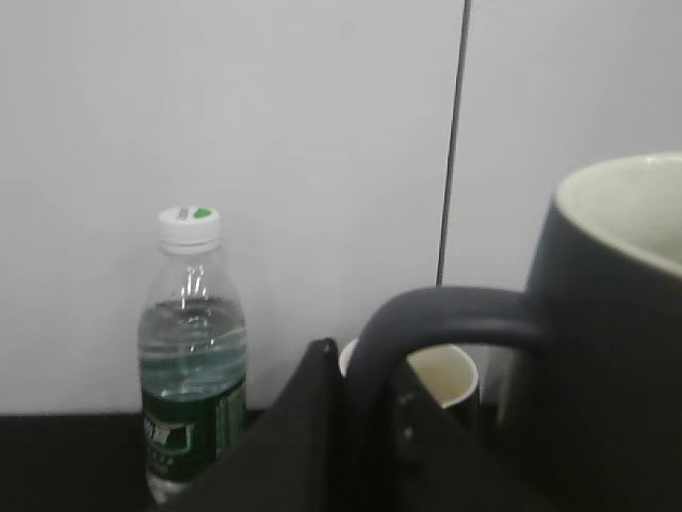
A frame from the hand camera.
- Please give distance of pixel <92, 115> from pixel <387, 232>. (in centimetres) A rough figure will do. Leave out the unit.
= 21
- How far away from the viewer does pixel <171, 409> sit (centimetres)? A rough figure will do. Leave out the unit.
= 28
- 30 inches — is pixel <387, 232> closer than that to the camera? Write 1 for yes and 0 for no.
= 1
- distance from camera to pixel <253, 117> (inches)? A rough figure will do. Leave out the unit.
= 13
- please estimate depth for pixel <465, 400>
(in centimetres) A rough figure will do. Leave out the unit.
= 27
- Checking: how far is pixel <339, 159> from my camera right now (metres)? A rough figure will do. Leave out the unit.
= 0.35
